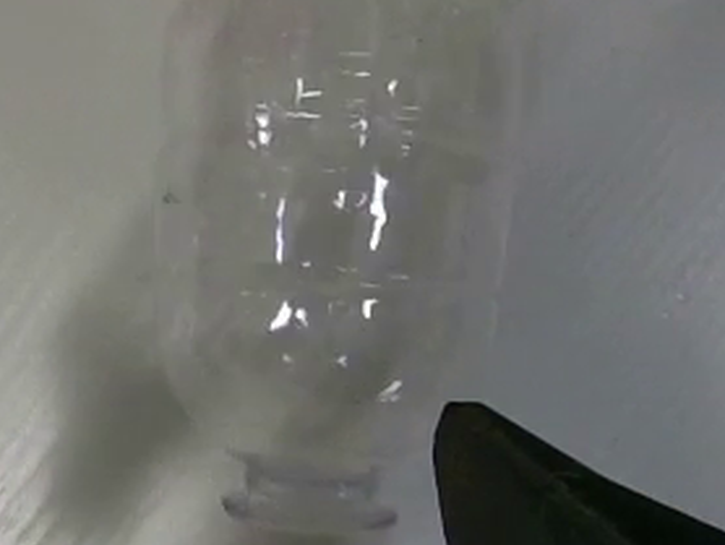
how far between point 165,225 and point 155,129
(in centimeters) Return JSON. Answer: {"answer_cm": 2.1}
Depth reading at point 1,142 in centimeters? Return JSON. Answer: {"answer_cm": 22.1}
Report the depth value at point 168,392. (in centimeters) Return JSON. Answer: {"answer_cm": 22.0}
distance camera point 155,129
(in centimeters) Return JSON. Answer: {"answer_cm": 22.3}
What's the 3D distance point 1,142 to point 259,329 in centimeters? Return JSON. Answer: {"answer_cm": 7.2}
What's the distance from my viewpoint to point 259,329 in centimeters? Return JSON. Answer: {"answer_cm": 21.9}
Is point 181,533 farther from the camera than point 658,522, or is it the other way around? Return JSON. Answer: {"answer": "point 181,533"}
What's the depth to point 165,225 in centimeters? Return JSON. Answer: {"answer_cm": 22.2}
